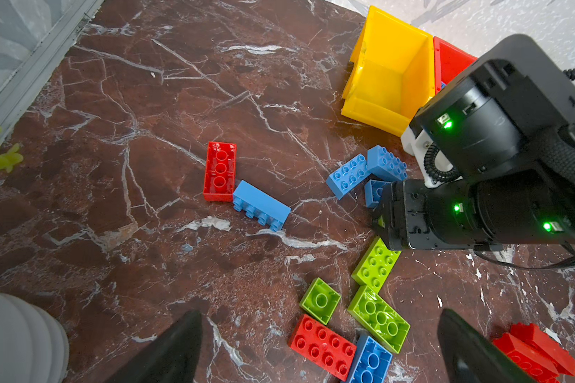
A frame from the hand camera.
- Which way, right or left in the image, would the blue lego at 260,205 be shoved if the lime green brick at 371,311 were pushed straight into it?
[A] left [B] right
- A
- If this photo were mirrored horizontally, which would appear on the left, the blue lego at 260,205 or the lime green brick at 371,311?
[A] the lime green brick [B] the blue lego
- A
